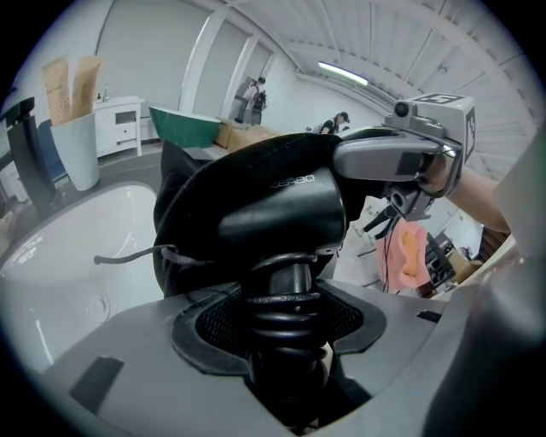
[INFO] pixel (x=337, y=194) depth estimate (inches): 3
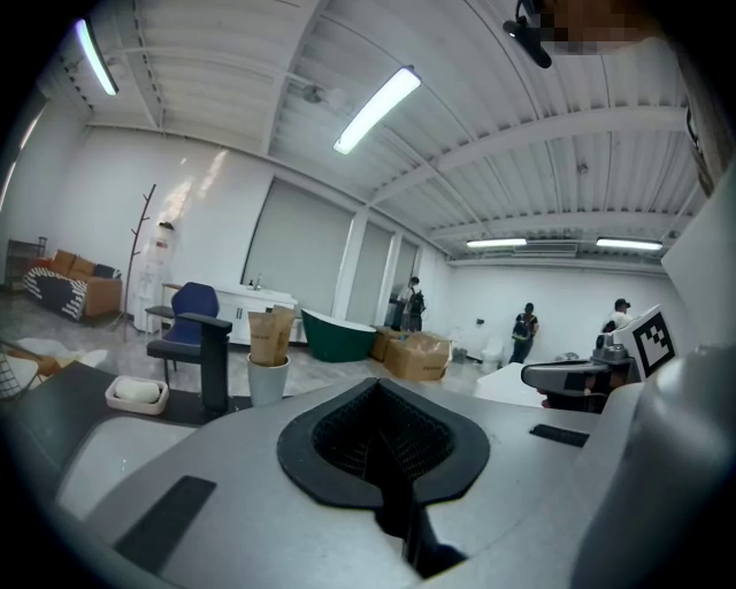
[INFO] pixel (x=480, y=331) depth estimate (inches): 158
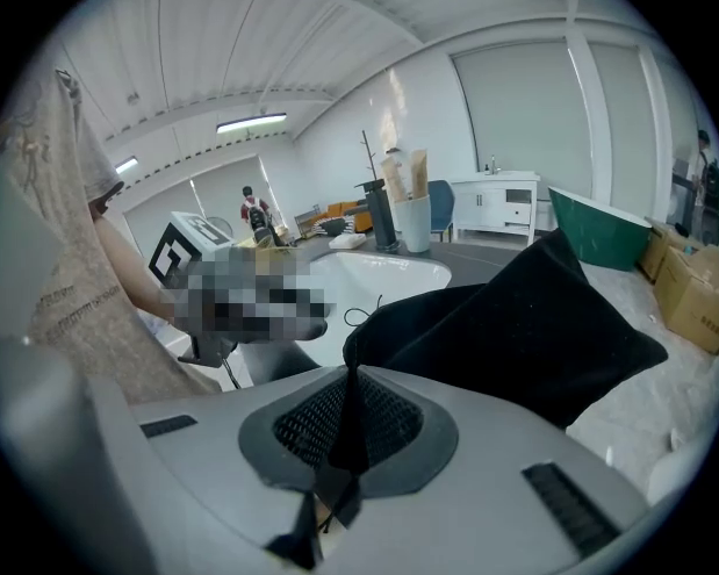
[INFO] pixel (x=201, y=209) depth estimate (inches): 117
